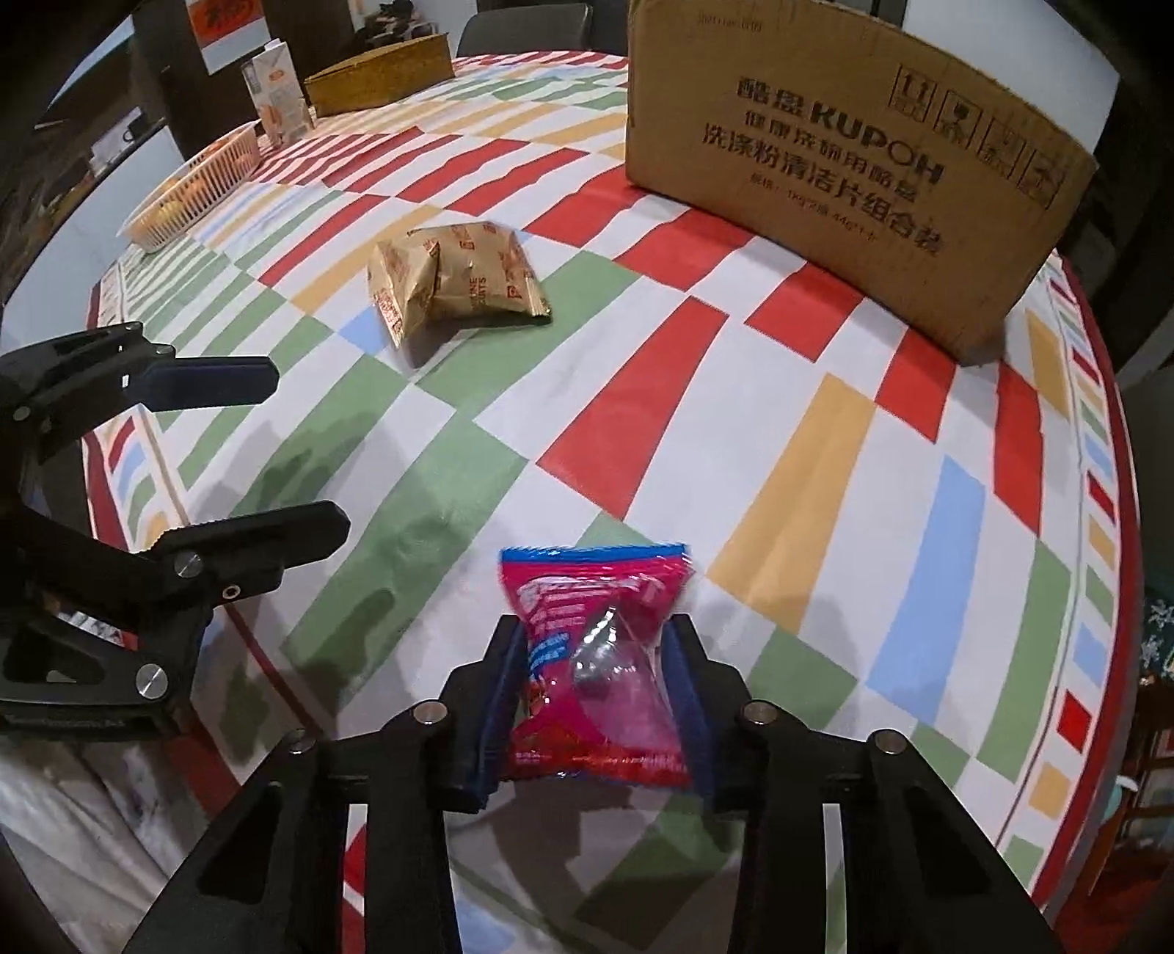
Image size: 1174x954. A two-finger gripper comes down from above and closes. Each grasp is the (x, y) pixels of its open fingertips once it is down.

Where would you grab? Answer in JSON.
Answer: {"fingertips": [[362, 323], [544, 263]]}

